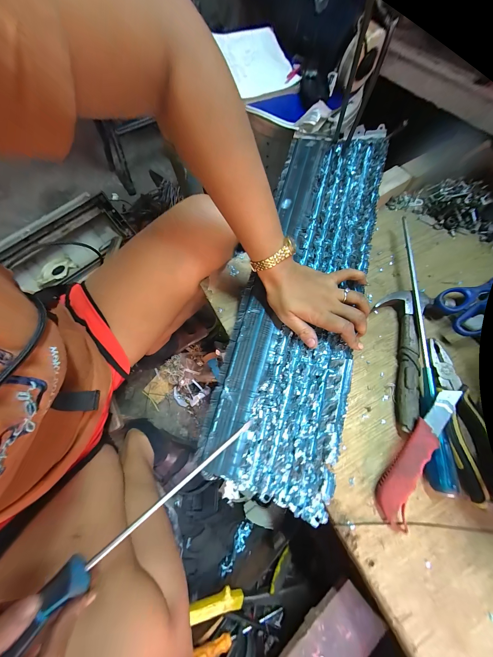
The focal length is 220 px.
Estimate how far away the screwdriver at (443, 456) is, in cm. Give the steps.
Edge pixels: (402, 216), (458, 493)
Actual span across the line of sight ≈ 39.5 cm
Span in the image = √((458 − 402)² + (493 − 216)²) = 283 px
Depth = focal length × actual span ÷ span in the image = 220 × 39.5 ÷ 283 = 30.7 cm
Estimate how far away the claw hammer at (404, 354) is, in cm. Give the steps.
Edge pixels: (388, 294), (409, 433)
Actual span across the line of sight ≈ 19.6 cm
Span in the image = √((409 − 388)² + (433 − 294)²) = 141 px
Depth = focal length × actual span ÷ span in the image = 220 × 19.6 ÷ 141 = 30.6 cm
